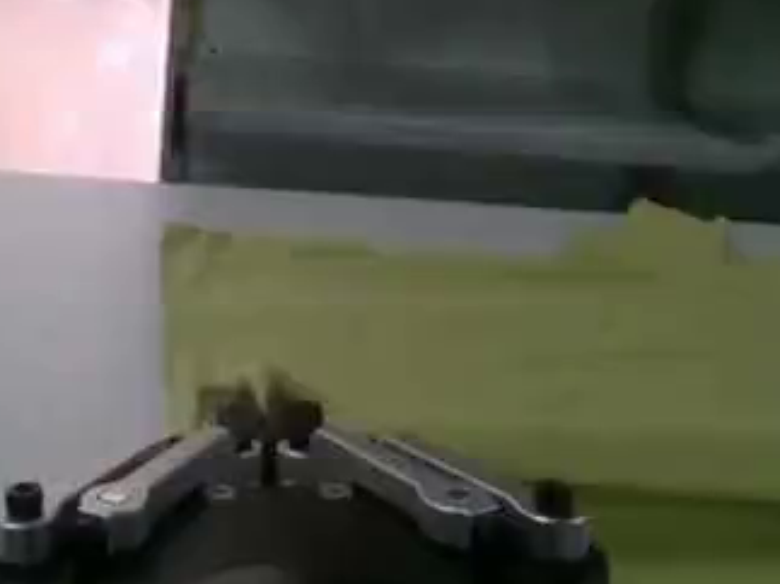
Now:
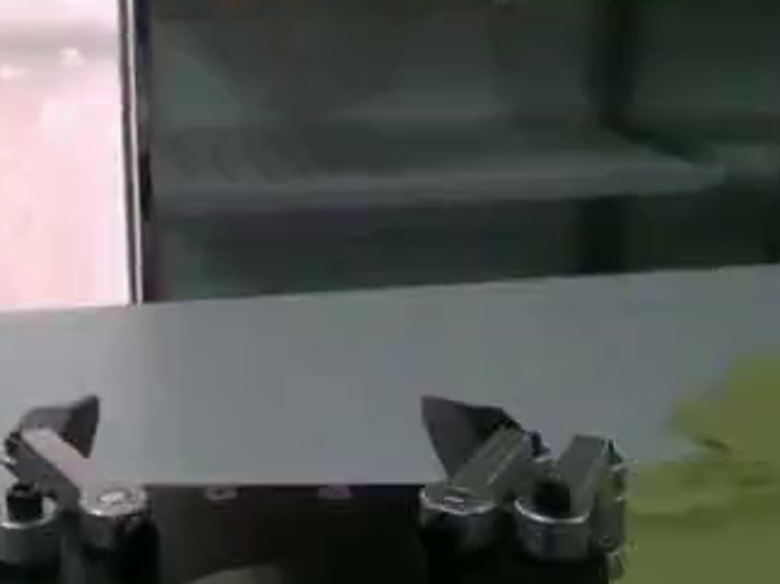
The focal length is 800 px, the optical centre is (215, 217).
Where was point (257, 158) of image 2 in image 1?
[296, 89]
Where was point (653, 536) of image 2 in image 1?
[614, 415]
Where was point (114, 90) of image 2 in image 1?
[162, 17]
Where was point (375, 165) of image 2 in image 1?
[413, 108]
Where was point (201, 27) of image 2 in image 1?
out of view
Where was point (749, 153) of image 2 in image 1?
out of view
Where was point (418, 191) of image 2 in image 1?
[453, 138]
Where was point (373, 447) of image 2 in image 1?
[356, 315]
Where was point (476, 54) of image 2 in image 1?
[533, 13]
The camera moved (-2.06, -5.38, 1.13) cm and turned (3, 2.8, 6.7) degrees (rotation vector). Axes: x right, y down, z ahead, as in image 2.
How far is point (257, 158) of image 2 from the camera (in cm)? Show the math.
In image 1: (296, 89)
Lens distortion: small
With the camera's turn undone = (296, 89) rotated by (-3, -2.8, -6.7) degrees = (243, 126)
Disparity in y = 126 - 158 = -32 px
Pixels from centre = 126 - 217 = -91 px
Depth = (focal length * move down - pixels from centre * move ahead) / disparity = (800 * (-5.38) - (-91) * 1.13) / (-32) = (-4304 - (-102.83)) / (-32) = -4201.17 / (-32) = 131.3 cm
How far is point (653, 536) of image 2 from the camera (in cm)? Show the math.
In image 1: (614, 415)
Lens distortion: small
With the camera's turn undone = (614, 415) rotated by (-3, -2.8, -6.7) degrees = (593, 409)
Disparity in y = 409 - 536 = -127 px
Pixels from centre = 409 - 217 = 192 px
Depth = (focal length * move down - pixels from centre * move ahead) / disparity = (800 * (-5.38) - 192 * 1.13) / (-127) = (-4304 - 216.96) / (-127) = -4520.96 / (-127) = 35.6 cm
